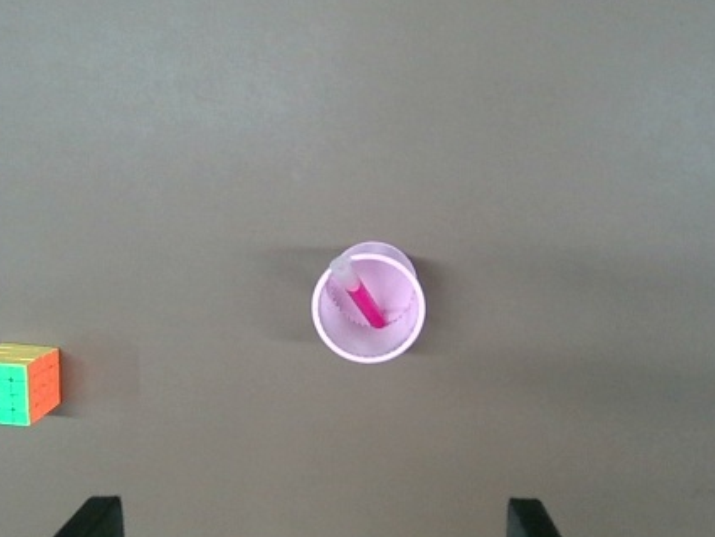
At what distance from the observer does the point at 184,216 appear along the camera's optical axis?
2.022 ft

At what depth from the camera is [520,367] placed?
0.62m

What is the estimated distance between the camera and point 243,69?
59.2 centimetres

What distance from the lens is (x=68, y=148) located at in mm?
614

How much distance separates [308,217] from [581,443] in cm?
33.9

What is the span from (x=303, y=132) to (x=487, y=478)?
0.38 meters

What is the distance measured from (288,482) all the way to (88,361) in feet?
0.77

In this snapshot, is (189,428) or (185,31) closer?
(185,31)

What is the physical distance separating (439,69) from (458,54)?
0.02 meters

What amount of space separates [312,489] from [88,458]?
9.20 inches

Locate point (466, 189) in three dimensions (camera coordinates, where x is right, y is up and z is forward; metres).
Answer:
(0.099, 0.071, 0.594)

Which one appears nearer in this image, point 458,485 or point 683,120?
point 683,120

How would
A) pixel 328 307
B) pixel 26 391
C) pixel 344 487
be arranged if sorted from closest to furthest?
pixel 328 307 → pixel 26 391 → pixel 344 487

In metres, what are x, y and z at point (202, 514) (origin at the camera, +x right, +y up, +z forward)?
(-0.160, -0.254, 0.663)

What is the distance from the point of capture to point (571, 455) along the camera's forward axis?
2.051 ft

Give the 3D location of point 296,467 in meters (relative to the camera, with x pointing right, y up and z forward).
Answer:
(-0.061, -0.200, 0.647)

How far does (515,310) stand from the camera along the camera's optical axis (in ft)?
1.99

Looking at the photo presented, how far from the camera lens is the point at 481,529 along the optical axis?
0.64 m

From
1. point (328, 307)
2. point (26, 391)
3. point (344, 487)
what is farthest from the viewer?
point (344, 487)

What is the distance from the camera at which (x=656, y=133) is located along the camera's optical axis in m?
0.57

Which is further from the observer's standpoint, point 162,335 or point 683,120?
point 162,335

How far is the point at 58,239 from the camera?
0.63 meters

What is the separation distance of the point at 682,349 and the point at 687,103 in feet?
0.73
